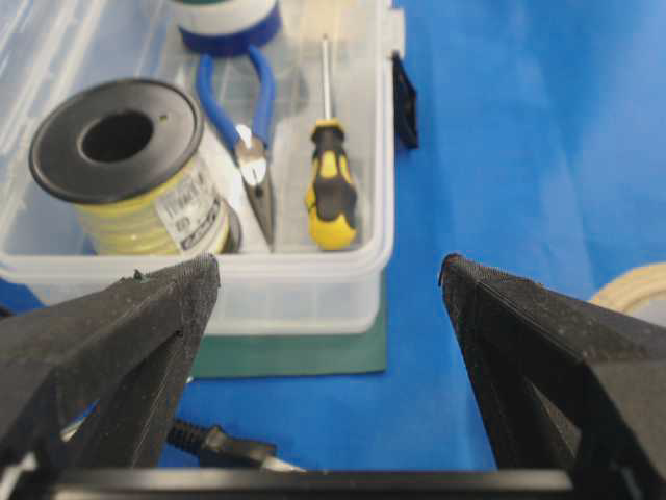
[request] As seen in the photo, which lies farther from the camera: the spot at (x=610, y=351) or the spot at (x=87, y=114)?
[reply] the spot at (x=87, y=114)
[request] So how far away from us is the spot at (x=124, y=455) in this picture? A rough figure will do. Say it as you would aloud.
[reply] twelve centimetres
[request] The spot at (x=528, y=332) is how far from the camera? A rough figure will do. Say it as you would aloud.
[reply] eleven centimetres
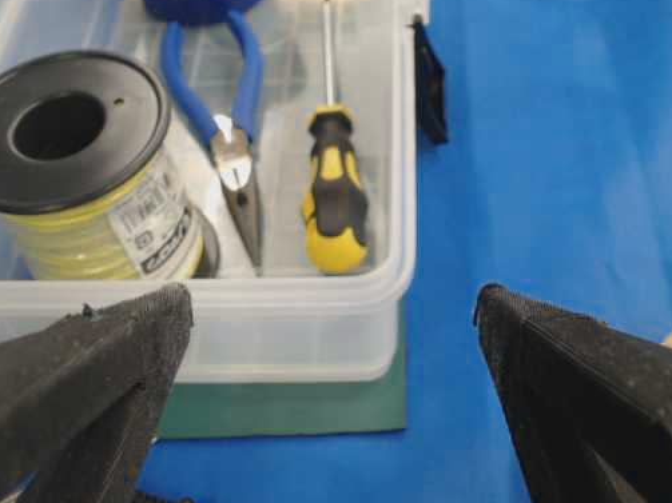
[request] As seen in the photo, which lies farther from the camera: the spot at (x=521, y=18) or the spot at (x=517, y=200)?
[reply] the spot at (x=521, y=18)
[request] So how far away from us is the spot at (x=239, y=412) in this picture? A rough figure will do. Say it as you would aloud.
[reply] thirty-four centimetres
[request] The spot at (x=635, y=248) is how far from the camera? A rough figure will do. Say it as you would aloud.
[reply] thirty-six centimetres
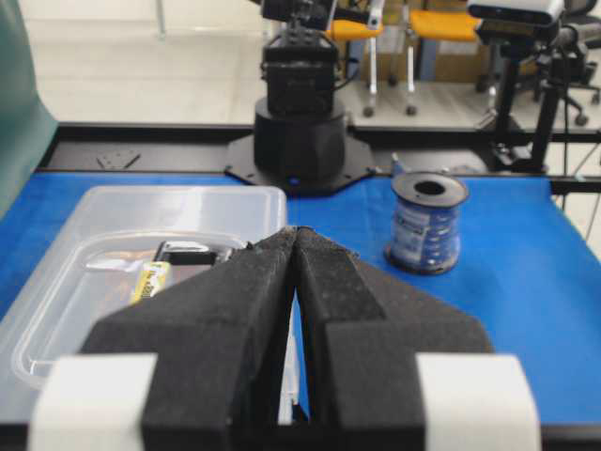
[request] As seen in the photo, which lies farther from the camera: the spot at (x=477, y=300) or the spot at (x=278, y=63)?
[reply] the spot at (x=278, y=63)
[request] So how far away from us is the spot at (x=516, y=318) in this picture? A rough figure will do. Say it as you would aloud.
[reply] ten centimetres
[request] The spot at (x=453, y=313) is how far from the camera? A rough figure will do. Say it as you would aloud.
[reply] seven centimetres
